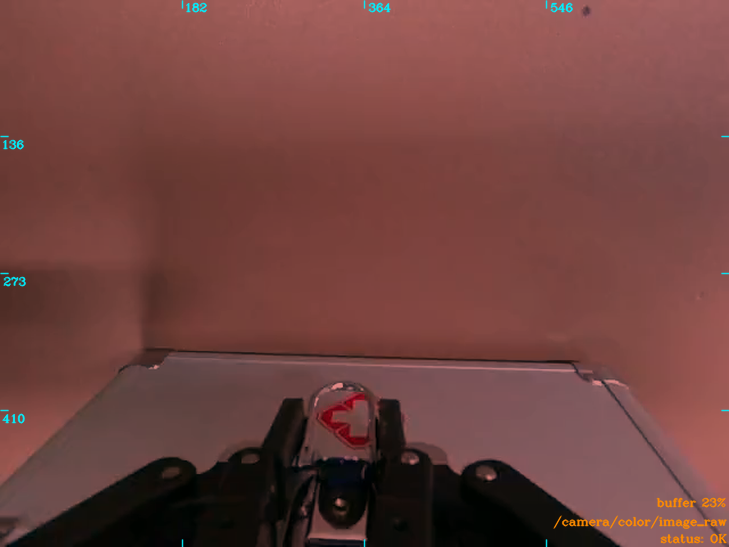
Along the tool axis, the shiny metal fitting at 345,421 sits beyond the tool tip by 12 mm.
